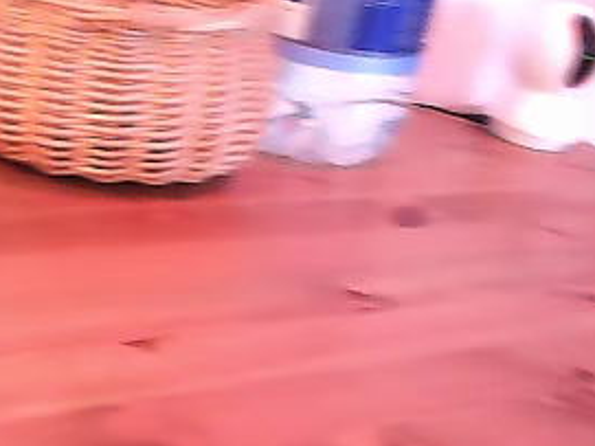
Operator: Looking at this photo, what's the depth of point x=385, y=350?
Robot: 0.521 m.
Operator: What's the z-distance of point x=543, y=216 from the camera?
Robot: 0.757 m.
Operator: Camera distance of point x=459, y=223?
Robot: 0.709 m.
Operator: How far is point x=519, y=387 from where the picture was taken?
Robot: 0.517 m.
